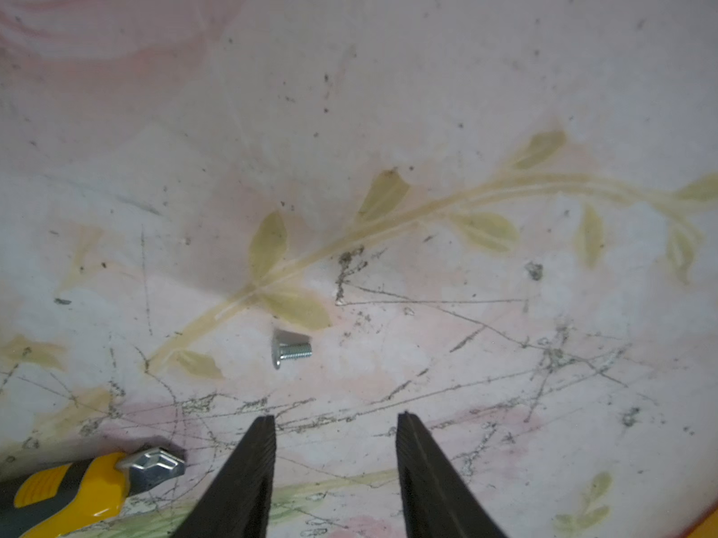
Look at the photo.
Prompt: Are the camera and the scuffed worktop seen at (470, 93) separated by more than 20 cm? (yes/no)
Response: No.

Prompt: What's the spatial distance between the scuffed worktop seen at (470, 93) and point (428, 35) (cm)? Leave out the unit.
Response: 2.1

Prompt: What distance is there between point (490, 55) and point (235, 497) (cm)? Leave out the unit.
Response: 13.2

Prompt: How far is point (431, 446) located from point (464, 260) (cm)? Leave out the unit.
Response: 6.7

Prompt: Find the depth of point (444, 21). [cm] Leave out the unit.
Response: 9.2

Prompt: the depth at point (431, 446) (cm)? Leave out the unit.
Response: 8.1

Prompt: distance camera point (593, 53)
[cm] Leave out the unit.
Response: 10.2

Prompt: Estimate the distance from the camera to point (490, 55). [cm] Leave out the unit.
Response: 9.8

